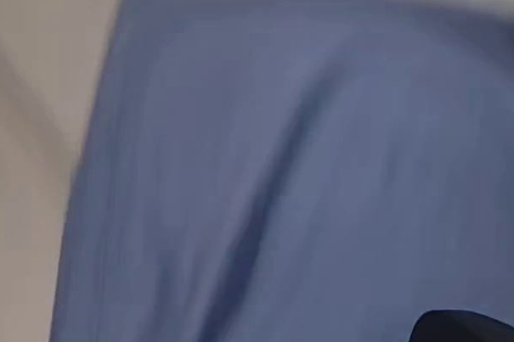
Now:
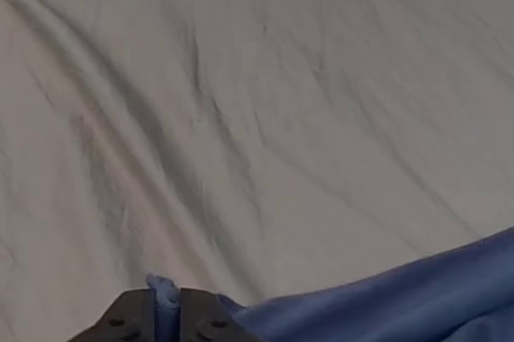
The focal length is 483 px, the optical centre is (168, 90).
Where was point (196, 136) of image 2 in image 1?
[111, 0]
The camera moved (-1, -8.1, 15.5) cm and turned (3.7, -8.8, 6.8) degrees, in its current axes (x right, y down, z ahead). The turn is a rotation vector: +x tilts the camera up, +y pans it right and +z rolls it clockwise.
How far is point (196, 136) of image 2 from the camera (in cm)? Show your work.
Match in image 1: (111, 0)
Lens distortion: small
Without the rotation = (111, 0) rotated by (-3.7, 8.8, -6.8) degrees = (177, 35)
Disparity in y = 35 - 136 = -101 px
Pixels from centre = 35 - 90 = -55 px
Depth = (focal length * move down - pixels from centre * move ahead) / disparity = (483 * (-8.1) - (-55) * 15.5) / (-101) = (-3912.3 - (-852.5)) / (-101) = -3059.8 / (-101) = 30.3 cm
